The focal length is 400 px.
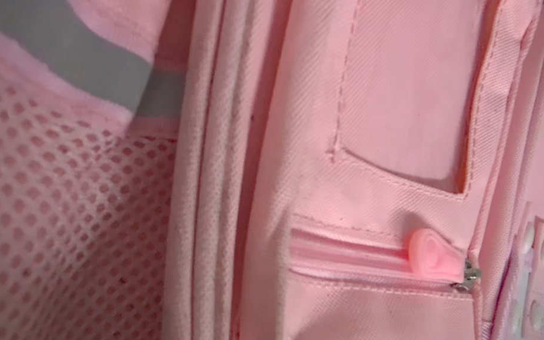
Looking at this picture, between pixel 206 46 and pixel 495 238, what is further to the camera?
pixel 495 238

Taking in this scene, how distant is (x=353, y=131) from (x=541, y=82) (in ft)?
0.423

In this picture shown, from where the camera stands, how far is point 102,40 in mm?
71

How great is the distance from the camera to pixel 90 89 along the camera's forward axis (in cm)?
7.1

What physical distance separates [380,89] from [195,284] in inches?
3.33

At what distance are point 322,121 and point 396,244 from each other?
52 mm

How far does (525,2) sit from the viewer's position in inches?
8.11

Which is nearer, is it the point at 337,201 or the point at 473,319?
the point at 337,201

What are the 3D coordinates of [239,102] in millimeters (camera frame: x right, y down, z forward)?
(-7, -13, 82)

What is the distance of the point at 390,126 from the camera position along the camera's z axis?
0.458 ft

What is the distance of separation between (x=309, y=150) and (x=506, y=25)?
0.139 meters

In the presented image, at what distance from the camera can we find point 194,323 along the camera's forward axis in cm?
8.0

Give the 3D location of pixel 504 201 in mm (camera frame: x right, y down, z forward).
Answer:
(101, 15, 203)

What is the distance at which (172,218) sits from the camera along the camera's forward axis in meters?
0.080

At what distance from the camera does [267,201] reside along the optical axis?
0.315 feet

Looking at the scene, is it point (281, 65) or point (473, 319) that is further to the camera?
point (473, 319)

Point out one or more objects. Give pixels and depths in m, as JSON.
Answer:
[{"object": "backpack", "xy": [398, 78], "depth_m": 0.143}]

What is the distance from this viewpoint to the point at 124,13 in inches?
2.88
